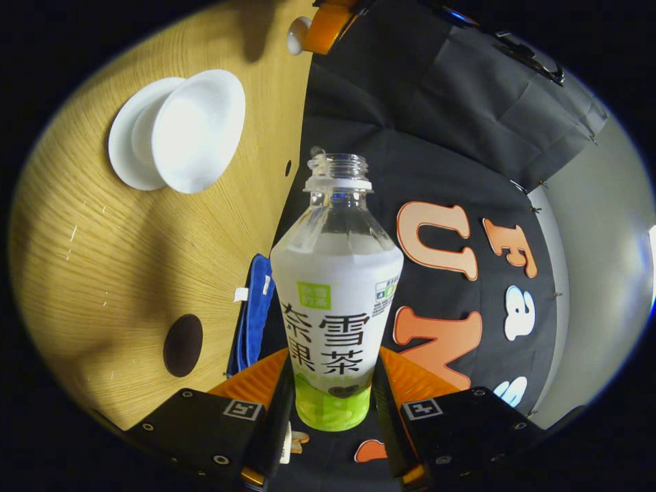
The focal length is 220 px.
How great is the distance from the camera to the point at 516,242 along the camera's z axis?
0.698 meters

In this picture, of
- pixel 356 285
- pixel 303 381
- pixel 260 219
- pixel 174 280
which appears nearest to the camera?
pixel 356 285

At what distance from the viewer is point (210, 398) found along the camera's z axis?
0.059 metres

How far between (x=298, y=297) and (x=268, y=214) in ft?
1.577

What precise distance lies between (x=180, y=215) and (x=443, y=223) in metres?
0.733

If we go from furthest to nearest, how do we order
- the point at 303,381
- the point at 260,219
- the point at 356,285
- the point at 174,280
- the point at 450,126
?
1. the point at 450,126
2. the point at 260,219
3. the point at 174,280
4. the point at 303,381
5. the point at 356,285

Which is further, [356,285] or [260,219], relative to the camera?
[260,219]

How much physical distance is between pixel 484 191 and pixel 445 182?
0.236m

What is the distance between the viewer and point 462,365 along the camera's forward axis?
1.523 feet

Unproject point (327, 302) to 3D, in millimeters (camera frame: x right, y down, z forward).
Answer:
(0, 23, 76)

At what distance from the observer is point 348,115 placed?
0.744m

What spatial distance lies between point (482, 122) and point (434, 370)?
3.748ft

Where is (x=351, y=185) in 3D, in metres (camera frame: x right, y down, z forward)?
(0.010, -0.028, 0.085)

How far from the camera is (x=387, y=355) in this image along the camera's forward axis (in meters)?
0.115

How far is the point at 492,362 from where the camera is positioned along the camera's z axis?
1.540 feet

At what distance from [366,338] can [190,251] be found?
0.693 ft

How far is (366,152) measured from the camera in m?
0.747

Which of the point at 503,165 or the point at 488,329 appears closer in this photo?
the point at 488,329

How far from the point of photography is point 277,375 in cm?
9.5

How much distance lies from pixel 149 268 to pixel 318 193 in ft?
0.530

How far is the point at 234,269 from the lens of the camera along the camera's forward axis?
35.0cm

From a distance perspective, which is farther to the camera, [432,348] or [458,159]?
[458,159]

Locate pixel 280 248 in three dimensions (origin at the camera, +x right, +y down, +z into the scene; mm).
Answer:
(-19, 1, 84)
